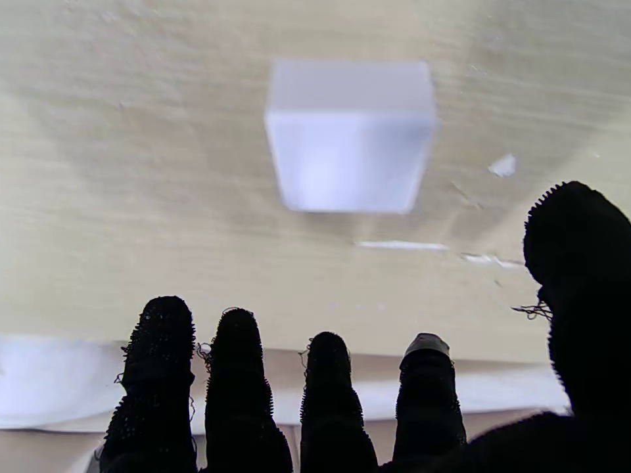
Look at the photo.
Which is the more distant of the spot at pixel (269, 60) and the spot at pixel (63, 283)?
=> The spot at pixel (63, 283)
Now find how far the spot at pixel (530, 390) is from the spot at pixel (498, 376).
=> 5.2 centimetres
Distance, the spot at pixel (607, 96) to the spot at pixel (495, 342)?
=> 40.1 centimetres
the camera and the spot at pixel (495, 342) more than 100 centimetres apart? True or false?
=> False
